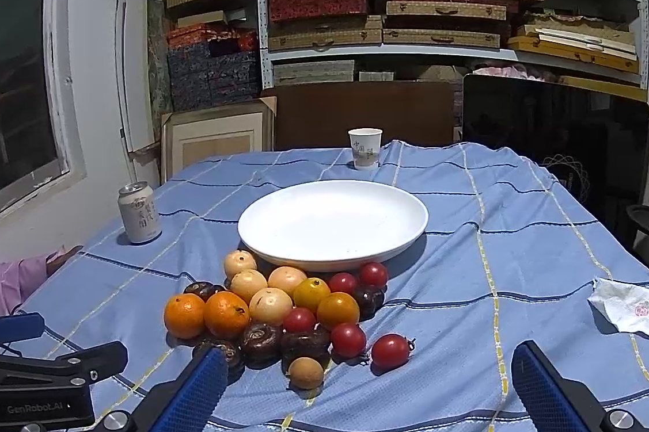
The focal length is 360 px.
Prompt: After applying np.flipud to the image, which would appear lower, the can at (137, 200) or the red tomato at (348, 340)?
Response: the can

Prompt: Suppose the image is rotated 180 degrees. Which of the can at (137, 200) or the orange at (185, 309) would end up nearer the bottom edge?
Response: the can

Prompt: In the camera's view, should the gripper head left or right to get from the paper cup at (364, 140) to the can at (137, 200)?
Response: left

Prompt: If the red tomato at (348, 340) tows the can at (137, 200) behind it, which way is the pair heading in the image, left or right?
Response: right

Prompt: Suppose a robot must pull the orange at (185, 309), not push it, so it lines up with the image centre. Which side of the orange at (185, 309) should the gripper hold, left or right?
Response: right

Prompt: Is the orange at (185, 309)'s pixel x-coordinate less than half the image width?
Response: yes

